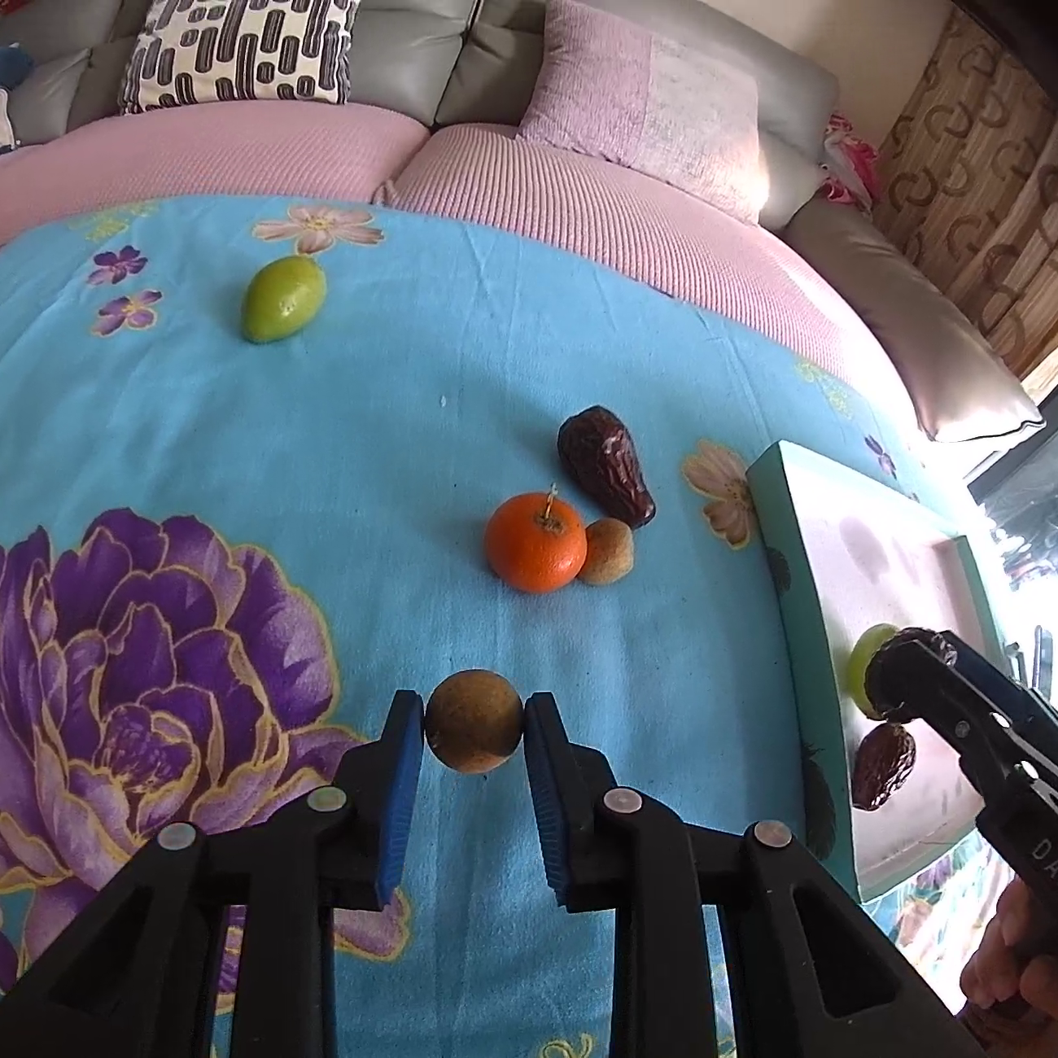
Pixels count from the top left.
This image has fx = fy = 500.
From the camera's viewpoint, should the green fruit at 285,295 be moved left or right to close the sideways gap to the small orange fruit at 533,541?

right

If the mint-edged white tray at 859,556 were knocked straight sideways toward the farther of the photo's left and right edges, which edge would it head for, right or left?

left

After rotating the picture a whole turn, is the green fruit at 285,295 on the left or right of the dark wrinkled date at 596,449?

left

Moving the mint-edged white tray at 859,556 away from the photo's centre by pushing: which side is the pusher on, left or right?

left

